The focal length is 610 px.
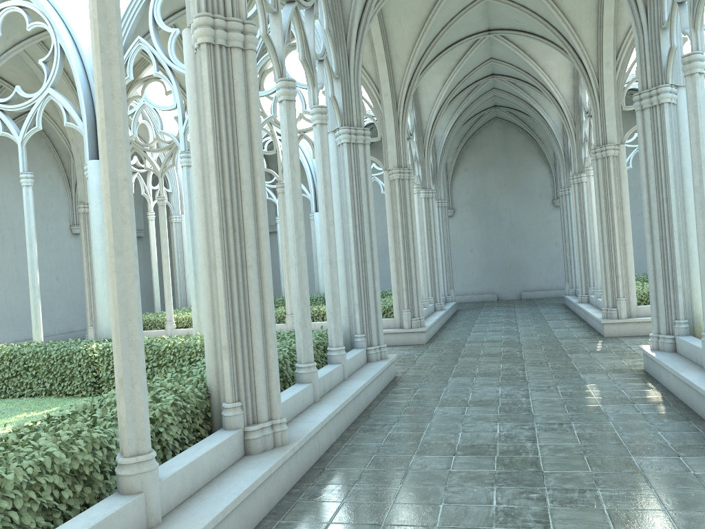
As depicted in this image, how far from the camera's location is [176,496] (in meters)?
4.06

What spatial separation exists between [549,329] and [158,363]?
31.1ft

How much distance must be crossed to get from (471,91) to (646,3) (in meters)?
12.1

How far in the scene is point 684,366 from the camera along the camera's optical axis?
24.5 ft

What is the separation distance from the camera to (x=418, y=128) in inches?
723

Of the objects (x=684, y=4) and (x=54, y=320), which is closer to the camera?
(x=684, y=4)

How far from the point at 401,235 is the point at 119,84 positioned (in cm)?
1058

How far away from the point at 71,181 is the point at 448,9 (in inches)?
585

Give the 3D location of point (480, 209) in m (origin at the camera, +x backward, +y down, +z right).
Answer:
(-26.28, -2.39, 5.50)

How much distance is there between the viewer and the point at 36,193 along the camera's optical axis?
66.5 ft

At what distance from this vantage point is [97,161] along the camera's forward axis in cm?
1073

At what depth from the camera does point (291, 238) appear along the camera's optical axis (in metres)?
7.02

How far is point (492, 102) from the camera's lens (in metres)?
23.4

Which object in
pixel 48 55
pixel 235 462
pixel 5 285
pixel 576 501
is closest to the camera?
pixel 576 501

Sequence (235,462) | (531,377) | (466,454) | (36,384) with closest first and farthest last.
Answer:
(235,462) → (466,454) → (531,377) → (36,384)

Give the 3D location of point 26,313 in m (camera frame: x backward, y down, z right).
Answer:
(-19.47, 1.55, -10.40)

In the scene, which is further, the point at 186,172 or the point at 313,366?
the point at 186,172

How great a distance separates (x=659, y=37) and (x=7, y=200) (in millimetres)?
18400

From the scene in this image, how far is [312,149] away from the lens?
1490 centimetres

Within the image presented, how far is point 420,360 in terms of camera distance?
11.6 metres

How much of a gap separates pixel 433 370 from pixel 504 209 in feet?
55.6

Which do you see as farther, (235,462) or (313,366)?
(313,366)

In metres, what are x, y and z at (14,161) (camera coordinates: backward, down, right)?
(-19.42, -3.27, -10.76)
